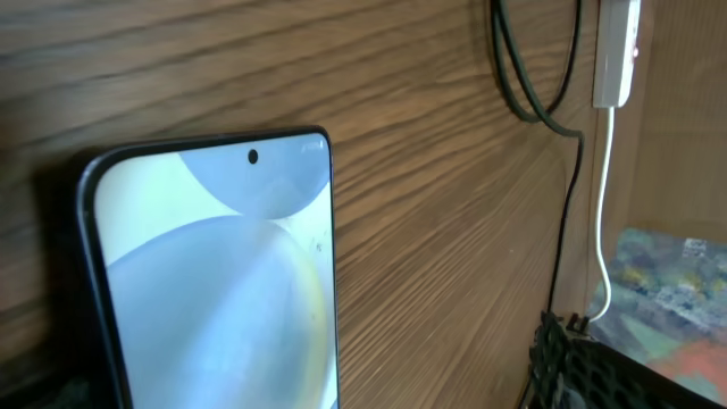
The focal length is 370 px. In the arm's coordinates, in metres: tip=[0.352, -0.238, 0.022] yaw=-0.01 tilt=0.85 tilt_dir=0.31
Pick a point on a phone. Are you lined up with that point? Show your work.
Phone: at (206, 209)
Going straight down, the gripper lands at: (301, 303)
Gap right in the picture ≈ -0.026 m
Gap up in the picture ≈ 0.034 m
Picture right, in the arm's axes = (cos(yaw), sin(yaw)) = (cos(-0.01), sin(-0.01)) = (1.000, -0.010)
Picture up, in the arm's axes = (-sin(yaw), cos(yaw)) = (0.010, 1.000)
Move = gap right * picture right + gap up * picture up = -0.026 * (1.000, -0.010) + 0.034 * (0.010, 1.000) = (-0.026, 0.034) m
Goal = tip + move = (0.352, -0.238) + (-0.026, 0.034) = (0.326, -0.204) m
Distance to move = sqrt((-0.026)^2 + 0.034^2) = 0.043 m
Lined up (within 0.02 m)? 0.043 >= 0.02, so no
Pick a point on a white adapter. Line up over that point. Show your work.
White adapter: at (617, 52)
Going straight down, the gripper lands at: (301, 303)
Gap right in the picture ≈ 0.391 m
Gap up in the picture ≈ 0.124 m
Picture right, in the arm's axes = (cos(yaw), sin(yaw)) = (cos(-0.01), sin(-0.01)) = (1.000, -0.010)
Picture up, in the arm's axes = (-sin(yaw), cos(yaw)) = (0.010, 1.000)
Move = gap right * picture right + gap up * picture up = 0.391 * (1.000, -0.010) + 0.124 * (0.010, 1.000) = (0.392, 0.120) m
Goal = tip + move = (0.352, -0.238) + (0.392, 0.120) = (0.744, -0.118) m
Distance to move = sqrt(0.392^2 + 0.120^2) = 0.410 m
Already lined up (within 0.02 m)? 0.410 >= 0.02, so no
